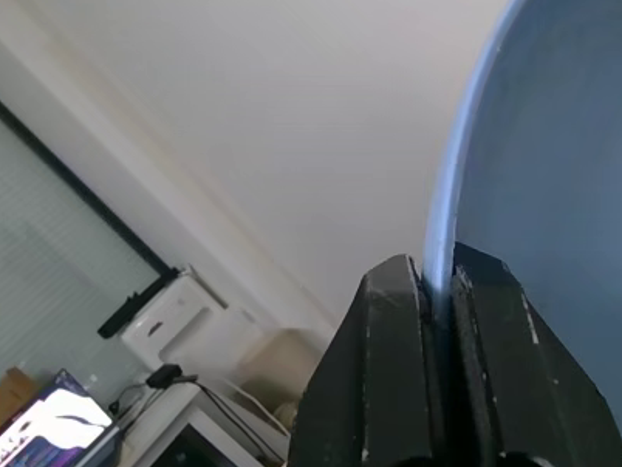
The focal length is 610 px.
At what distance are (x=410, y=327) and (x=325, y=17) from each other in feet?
2.827

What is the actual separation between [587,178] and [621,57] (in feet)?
0.098

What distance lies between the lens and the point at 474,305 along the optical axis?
73 millimetres

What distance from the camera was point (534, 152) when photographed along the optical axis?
0.395ft

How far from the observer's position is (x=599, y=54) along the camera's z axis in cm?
12.9

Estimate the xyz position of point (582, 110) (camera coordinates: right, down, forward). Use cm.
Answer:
(5.9, -2.7, 12.8)

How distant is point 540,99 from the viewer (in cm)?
12.1

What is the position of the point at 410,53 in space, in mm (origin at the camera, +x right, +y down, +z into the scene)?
(137, -246, 826)

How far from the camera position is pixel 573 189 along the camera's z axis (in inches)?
5.00

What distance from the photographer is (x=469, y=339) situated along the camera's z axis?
0.071m

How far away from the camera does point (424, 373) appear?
66 mm

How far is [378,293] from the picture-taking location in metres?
0.075

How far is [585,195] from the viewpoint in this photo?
0.128m

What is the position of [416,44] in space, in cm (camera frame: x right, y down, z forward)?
(14.3, -25.5, 81.2)
